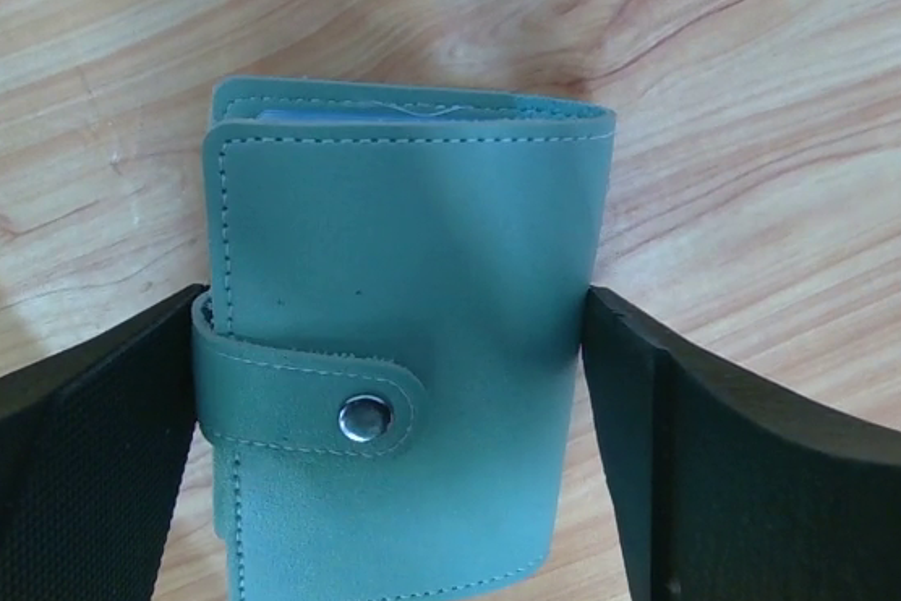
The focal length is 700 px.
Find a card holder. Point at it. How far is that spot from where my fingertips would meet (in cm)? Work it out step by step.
Where the fingertips would meet: pixel (398, 304), depth ≈ 14.9 cm
Card holder: pixel (405, 200), depth ≈ 11.3 cm
Forward = object depth − fingertip depth = 11.3 − 14.9 = -3.6 cm
Right of the fingertips ≈ 0.3 cm
Down from the fingertips ≈ -2.2 cm
Total distance = √(forward² + right² + down²) = √((-3.6)² + 0.3² + (-2.2)²) = 4.2 cm
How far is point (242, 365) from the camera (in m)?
0.117
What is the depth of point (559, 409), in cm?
13.9
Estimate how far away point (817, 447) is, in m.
0.066
